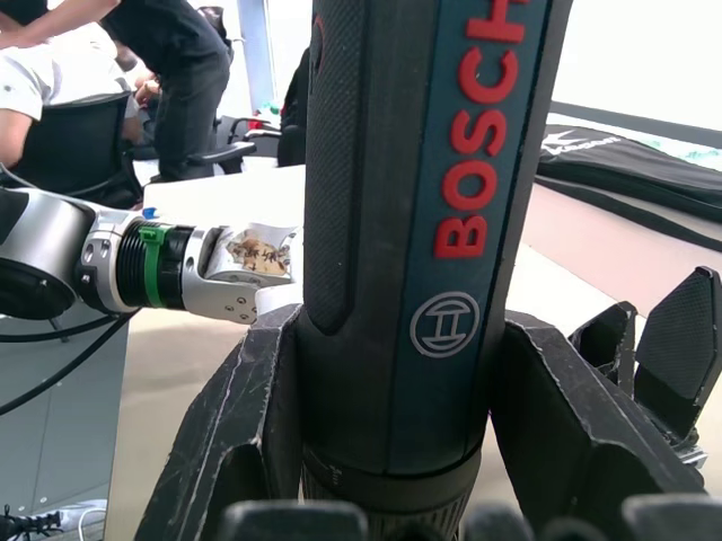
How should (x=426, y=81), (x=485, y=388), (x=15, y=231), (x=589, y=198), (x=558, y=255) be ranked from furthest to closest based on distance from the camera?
(x=589, y=198) > (x=558, y=255) > (x=15, y=231) > (x=485, y=388) > (x=426, y=81)

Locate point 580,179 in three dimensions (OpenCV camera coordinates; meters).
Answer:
(0.303, -0.124, 0.622)

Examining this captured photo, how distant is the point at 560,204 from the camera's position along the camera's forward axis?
580mm

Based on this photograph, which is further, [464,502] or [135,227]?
[135,227]

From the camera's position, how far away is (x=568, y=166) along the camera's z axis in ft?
2.08

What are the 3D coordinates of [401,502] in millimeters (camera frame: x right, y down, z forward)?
(6, 42, 78)

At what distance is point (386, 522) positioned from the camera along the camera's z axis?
0.08m

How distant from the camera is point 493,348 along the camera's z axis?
2.93 inches

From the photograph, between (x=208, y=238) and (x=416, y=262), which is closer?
(x=416, y=262)

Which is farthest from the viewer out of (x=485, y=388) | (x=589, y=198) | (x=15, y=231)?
(x=589, y=198)

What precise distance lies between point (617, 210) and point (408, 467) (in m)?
0.56

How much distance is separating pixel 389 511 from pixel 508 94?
71mm

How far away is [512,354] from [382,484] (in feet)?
0.10

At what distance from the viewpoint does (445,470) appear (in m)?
0.08

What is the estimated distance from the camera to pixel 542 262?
1.446 feet

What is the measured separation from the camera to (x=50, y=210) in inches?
10.40

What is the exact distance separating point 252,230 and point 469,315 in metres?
0.24

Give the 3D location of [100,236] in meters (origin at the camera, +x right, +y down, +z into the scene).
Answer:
(-0.159, -0.019, 0.264)

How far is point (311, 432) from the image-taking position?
3.16 inches

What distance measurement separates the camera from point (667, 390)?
0.17 meters

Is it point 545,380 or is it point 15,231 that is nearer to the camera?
point 545,380

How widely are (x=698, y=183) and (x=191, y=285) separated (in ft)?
1.93
